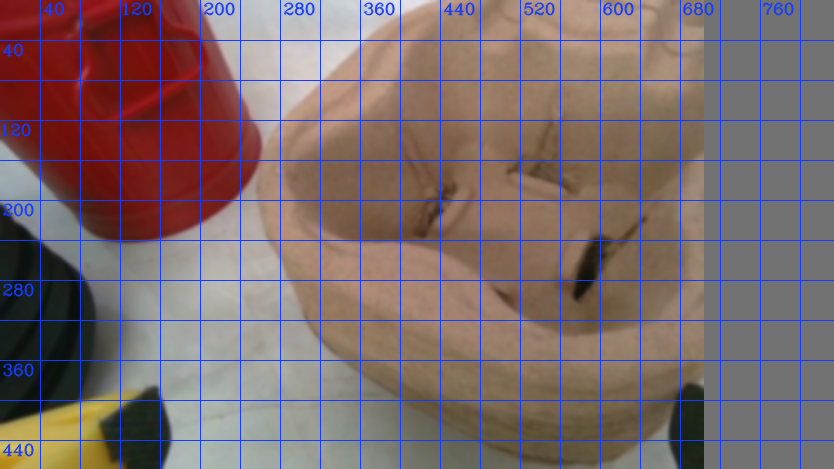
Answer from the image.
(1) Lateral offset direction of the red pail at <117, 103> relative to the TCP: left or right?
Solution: left
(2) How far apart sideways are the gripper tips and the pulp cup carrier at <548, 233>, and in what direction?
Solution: right: 3.6 cm
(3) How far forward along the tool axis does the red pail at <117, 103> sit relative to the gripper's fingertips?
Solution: 10.0 cm
